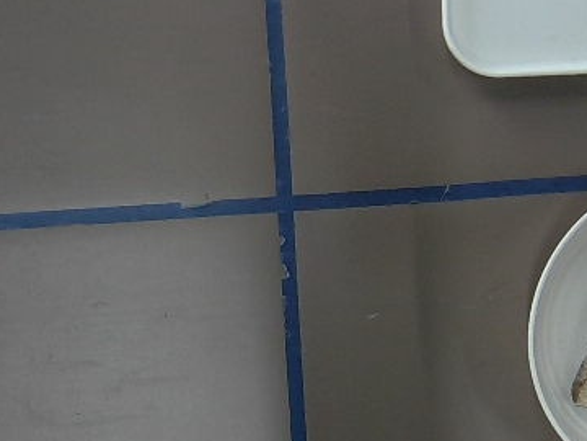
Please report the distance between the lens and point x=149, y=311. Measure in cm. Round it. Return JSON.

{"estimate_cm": 47}

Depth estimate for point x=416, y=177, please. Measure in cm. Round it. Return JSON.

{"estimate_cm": 47}

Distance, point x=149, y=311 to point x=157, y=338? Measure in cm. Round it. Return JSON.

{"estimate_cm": 2}

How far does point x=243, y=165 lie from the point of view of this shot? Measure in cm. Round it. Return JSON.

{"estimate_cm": 47}

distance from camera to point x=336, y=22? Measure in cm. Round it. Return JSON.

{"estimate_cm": 47}

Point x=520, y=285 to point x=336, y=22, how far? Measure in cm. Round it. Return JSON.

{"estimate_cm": 20}

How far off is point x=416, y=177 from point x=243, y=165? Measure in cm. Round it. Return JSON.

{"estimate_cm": 11}

